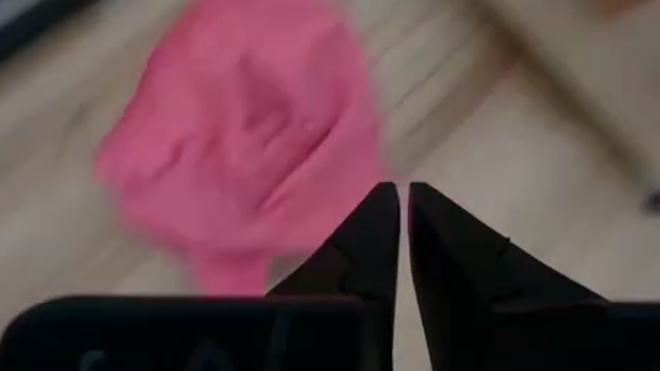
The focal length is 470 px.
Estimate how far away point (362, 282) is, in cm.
6.2
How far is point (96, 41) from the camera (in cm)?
36.2
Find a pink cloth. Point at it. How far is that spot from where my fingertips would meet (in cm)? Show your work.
Where the fingertips would meet: pixel (404, 209), depth ≈ 11.0 cm
Pink cloth: pixel (238, 160), depth ≈ 34.4 cm
Forward = object depth − fingertip depth = 34.4 − 11.0 = 23.4 cm
Right of the fingertips ≈ -9.9 cm
Down from the fingertips ≈ 0.6 cm
Straight-line distance = √(forward² + right² + down²) = √(23.4² + (-9.9)² + 0.6²) = 25.4 cm
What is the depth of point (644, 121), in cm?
38.6
